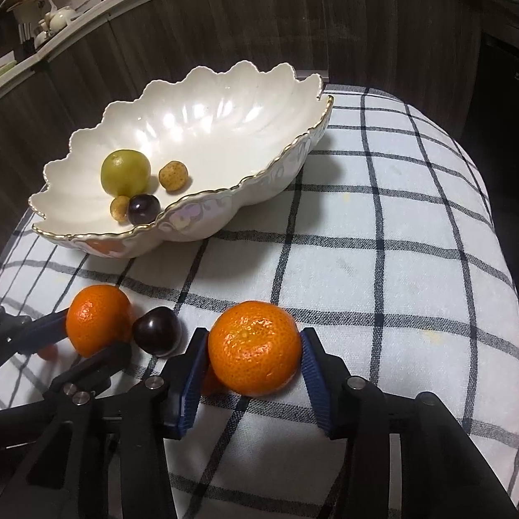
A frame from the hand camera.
Prompt: Provide the 3D position vector of the mandarin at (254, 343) in the camera's frame, axes x right, y down, z forward, in cm.
Response: [0.0, 3.1, 9.9]

